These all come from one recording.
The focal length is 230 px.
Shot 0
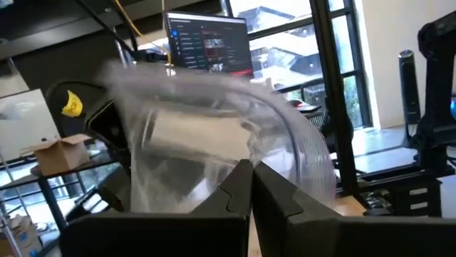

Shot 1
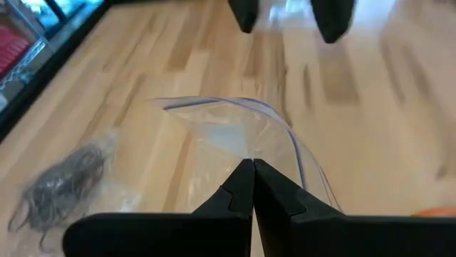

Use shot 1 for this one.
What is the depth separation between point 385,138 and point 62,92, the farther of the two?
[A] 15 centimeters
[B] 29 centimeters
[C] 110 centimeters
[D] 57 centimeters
A
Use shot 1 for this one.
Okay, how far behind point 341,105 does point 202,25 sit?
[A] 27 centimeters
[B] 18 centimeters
B
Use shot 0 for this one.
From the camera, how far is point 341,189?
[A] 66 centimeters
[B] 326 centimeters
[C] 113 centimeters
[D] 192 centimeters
A
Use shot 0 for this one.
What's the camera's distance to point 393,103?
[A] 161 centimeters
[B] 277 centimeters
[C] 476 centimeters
B
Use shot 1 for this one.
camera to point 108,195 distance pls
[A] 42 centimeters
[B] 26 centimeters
B
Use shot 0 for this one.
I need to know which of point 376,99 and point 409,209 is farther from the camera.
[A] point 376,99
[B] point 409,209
A
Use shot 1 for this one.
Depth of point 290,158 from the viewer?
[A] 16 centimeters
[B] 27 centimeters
B
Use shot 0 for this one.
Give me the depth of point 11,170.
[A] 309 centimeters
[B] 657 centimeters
A
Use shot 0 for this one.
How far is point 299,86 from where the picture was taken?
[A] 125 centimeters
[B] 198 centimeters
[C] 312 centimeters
C
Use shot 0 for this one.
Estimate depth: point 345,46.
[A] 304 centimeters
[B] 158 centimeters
A
